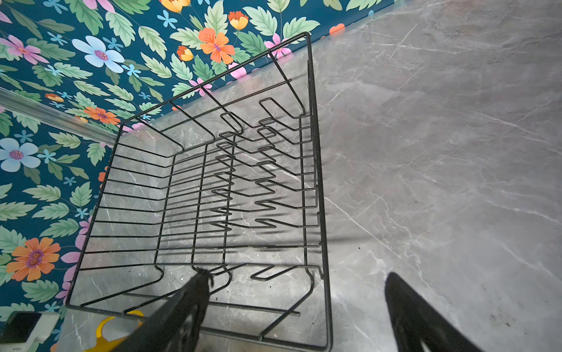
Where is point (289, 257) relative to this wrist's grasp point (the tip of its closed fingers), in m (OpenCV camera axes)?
(-0.006, 0.076, 0.207)

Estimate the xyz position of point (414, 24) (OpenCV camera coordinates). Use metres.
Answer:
(0.199, -0.226, 0.326)

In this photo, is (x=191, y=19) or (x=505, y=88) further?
(x=191, y=19)

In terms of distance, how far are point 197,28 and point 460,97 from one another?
483 mm

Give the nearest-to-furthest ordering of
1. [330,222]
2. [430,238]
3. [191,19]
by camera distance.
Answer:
[430,238] → [330,222] → [191,19]

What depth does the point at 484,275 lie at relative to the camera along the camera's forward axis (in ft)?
0.676

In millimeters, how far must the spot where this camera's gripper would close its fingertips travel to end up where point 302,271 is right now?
213

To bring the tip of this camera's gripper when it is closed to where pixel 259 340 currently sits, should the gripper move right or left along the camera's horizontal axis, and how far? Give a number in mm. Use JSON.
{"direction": "left", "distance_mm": 31}

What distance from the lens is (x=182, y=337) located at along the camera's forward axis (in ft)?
0.254

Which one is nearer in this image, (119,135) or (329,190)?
(329,190)

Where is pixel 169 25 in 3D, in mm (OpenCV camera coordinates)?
(-255, -276, 401)

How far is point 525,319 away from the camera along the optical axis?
7.32 inches

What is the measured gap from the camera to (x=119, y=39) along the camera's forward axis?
1.386 feet

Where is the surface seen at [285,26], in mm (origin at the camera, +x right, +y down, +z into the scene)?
(-19, -279, 409)

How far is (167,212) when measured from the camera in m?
0.460

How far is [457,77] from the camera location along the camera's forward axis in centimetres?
27.4

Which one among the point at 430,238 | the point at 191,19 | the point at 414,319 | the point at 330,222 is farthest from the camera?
the point at 191,19

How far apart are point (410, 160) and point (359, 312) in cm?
19.4

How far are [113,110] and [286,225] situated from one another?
2.235 feet

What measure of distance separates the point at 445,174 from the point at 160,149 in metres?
0.651

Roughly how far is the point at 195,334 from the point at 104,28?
1.892ft

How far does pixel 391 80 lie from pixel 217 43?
37.1 centimetres

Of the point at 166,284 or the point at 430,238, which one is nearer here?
the point at 430,238

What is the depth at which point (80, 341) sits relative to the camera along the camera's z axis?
46.5 cm

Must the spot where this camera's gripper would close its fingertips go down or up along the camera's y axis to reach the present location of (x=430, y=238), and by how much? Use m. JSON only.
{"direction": "down", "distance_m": 0.027}

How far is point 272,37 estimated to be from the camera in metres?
0.428

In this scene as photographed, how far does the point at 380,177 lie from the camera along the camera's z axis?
0.914 ft
